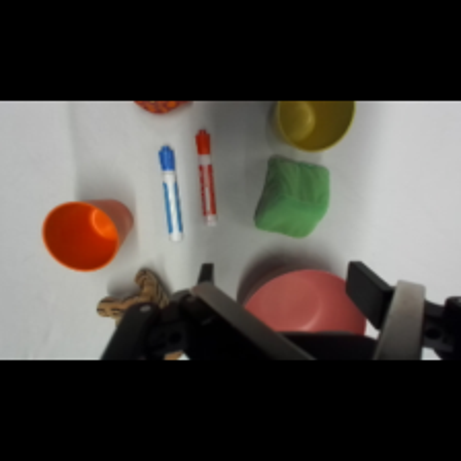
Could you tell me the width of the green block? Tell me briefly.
My estimate is 3 inches.
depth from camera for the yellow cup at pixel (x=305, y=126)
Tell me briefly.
Somewhere near 13 inches.
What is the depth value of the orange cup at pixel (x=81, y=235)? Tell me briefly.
12 inches, roughly.
